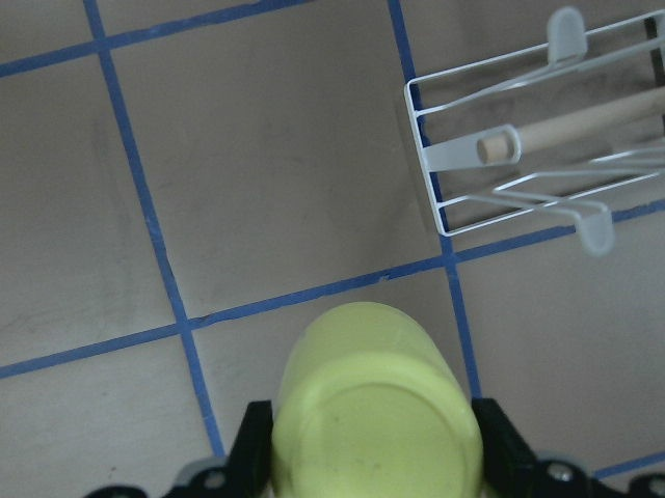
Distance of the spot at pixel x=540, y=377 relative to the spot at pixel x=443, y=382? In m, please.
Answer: Roughly 0.351 m
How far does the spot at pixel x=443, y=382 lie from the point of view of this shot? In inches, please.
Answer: Roughly 5.5 in
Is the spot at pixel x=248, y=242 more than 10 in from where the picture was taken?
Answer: Yes
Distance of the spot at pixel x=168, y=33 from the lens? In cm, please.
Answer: Roughly 38.5 cm
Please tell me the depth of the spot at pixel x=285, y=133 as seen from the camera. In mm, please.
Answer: Roughly 402 mm
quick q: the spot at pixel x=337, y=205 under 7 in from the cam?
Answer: No
